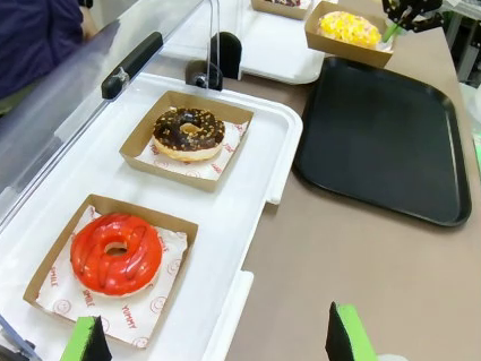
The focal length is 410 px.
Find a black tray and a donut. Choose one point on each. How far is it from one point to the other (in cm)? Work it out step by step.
Black tray: pixel (380, 145), depth ~ 55.4 cm
Donut: pixel (106, 274), depth ~ 37.9 cm
Gap in the image plane ~ 39.1 cm
Depth gap = 55.4 - 37.9 = 17.5 cm
Straight-line distance = sqrt(gap in the image plane**2 + depth gap**2) = sqrt(39.1**2 + 17.5**2) = 42.8 cm
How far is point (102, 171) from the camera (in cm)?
51.1
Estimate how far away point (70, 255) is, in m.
0.394
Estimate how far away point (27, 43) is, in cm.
59.4
